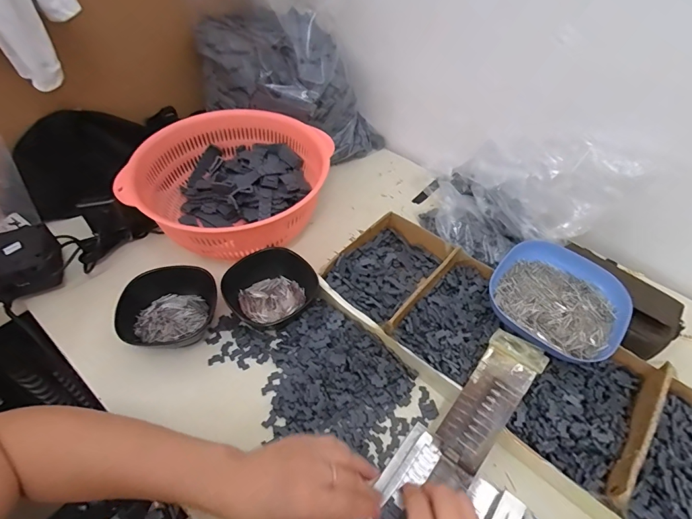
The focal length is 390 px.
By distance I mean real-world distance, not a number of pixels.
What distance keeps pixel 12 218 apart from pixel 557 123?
0.955 meters

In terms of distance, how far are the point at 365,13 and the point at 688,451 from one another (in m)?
0.704

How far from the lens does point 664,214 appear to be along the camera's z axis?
76.3 centimetres

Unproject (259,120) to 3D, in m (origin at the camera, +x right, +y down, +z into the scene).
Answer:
(-0.138, -0.221, 0.616)

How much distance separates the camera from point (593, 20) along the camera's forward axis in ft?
2.304

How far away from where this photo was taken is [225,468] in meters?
0.318

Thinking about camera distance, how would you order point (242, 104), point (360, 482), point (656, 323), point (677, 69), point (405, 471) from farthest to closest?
point (677, 69) → point (242, 104) → point (656, 323) → point (405, 471) → point (360, 482)

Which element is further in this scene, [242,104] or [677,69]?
[677,69]

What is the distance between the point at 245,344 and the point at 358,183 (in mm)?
343

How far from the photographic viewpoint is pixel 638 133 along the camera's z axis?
752mm

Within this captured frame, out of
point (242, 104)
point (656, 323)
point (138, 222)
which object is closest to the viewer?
point (656, 323)

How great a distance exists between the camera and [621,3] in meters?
0.678

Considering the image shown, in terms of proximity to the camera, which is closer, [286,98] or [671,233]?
[286,98]

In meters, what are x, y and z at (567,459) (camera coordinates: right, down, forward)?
(0.209, 0.189, 0.366)

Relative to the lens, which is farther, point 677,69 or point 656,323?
point 677,69

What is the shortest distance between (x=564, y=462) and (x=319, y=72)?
582 millimetres

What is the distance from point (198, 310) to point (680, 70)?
901 millimetres

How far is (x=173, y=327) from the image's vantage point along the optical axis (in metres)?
0.458

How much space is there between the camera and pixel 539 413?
390 millimetres

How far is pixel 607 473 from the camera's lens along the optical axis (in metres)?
0.358

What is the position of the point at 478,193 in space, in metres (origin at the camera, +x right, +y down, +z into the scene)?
(0.193, -0.096, 0.564)

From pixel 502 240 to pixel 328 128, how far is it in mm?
322

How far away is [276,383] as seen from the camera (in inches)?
17.26
